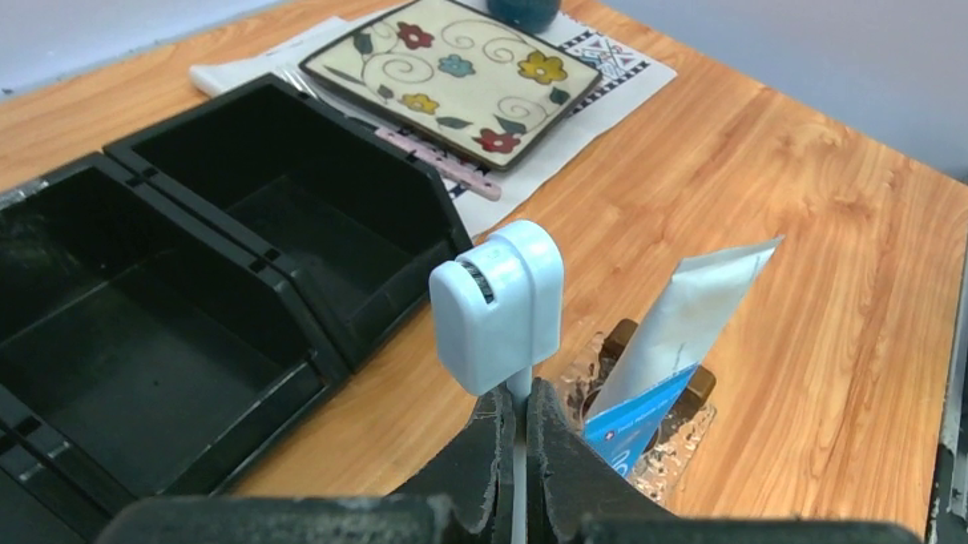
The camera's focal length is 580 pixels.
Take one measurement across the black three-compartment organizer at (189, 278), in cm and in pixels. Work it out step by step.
True size ~ 18.2 cm
Edge pixels: (19, 187), (245, 466)
Size in pixels = sqrt((245 - 19)**2 + (466 - 187)**2) = 359 px
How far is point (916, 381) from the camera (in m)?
0.441
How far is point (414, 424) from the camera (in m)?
0.337
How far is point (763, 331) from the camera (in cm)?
44.0
